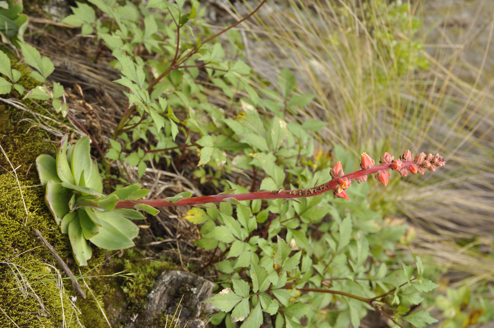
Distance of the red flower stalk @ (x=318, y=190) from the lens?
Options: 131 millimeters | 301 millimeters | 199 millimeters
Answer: 301 millimeters
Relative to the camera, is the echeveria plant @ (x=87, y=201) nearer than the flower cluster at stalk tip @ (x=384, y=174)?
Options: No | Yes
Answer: No
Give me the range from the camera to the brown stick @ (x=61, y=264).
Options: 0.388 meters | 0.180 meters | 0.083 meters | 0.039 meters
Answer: 0.388 meters
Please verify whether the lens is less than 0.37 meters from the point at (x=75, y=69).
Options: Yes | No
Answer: No
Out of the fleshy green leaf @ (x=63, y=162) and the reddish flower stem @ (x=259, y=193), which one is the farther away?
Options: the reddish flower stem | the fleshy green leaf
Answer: the fleshy green leaf
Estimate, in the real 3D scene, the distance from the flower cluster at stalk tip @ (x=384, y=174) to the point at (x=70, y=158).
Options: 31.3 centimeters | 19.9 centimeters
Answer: 31.3 centimeters
